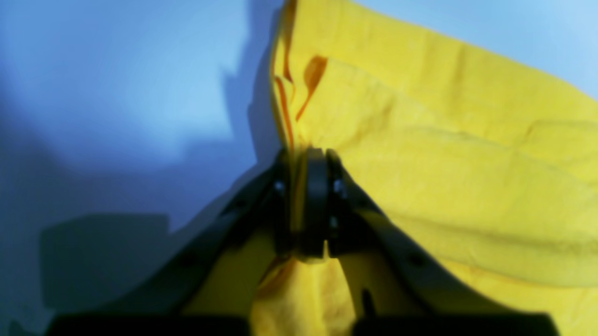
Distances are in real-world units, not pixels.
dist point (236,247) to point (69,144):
3.9 inches
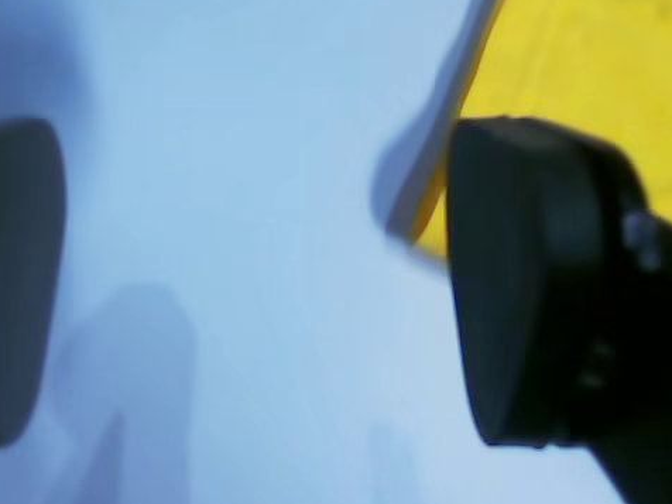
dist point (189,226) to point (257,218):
0.7 inches
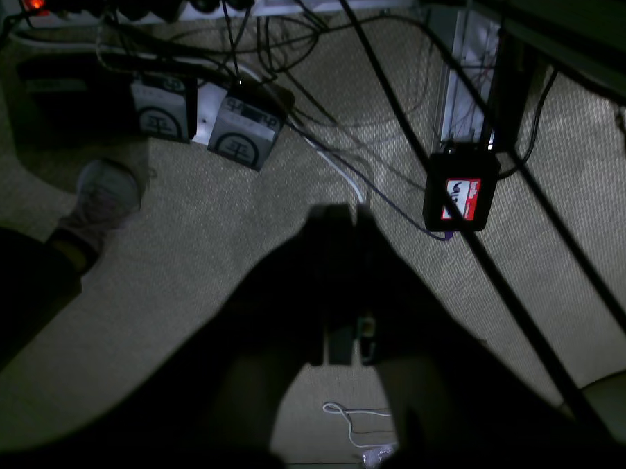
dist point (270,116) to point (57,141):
14.6 inches
